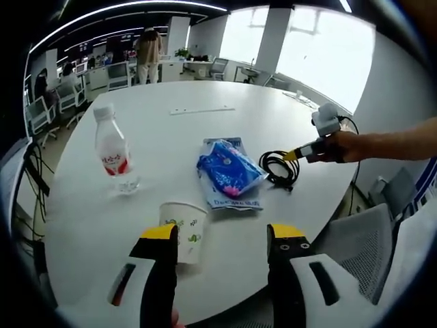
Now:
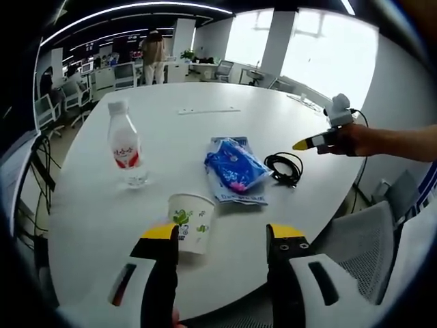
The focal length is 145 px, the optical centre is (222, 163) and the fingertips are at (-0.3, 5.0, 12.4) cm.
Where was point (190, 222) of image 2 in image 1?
[181, 233]
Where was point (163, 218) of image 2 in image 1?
[155, 225]
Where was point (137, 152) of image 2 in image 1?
[126, 159]
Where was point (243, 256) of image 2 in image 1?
[238, 263]
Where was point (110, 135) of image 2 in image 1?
[97, 142]
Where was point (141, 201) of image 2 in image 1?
[132, 208]
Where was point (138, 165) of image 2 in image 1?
[128, 172]
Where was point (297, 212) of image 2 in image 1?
[293, 216]
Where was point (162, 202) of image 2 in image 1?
[153, 209]
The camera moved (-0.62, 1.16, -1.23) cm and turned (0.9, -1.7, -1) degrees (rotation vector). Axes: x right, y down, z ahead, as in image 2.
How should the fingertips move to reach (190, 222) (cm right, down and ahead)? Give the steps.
In image 1: (181, 233)
Lens distortion: too large to triangulate
Depth ≈ 17.0 cm
Right of the camera ≈ -4.1 cm
Down from the camera ≈ 7.6 cm
From the fingertips = (right, down, depth) − fingertips = (-4.1, 7.6, 17.0) − (-0.3, 5.0, 12.4) = (-3.8, 2.6, 4.6) cm
Between the fingers? no
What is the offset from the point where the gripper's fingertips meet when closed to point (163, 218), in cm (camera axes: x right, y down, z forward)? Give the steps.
In image 1: (155, 225)
Lens distortion: too large to triangulate
Depth ≈ 22.1 cm
Right of the camera ≈ -10.2 cm
Down from the camera ≈ 9.5 cm
From the fingertips = (right, down, depth) − fingertips = (-10.2, 9.5, 22.1) − (-0.3, 5.0, 12.4) = (-9.9, 4.5, 9.7) cm
Between the fingers? no
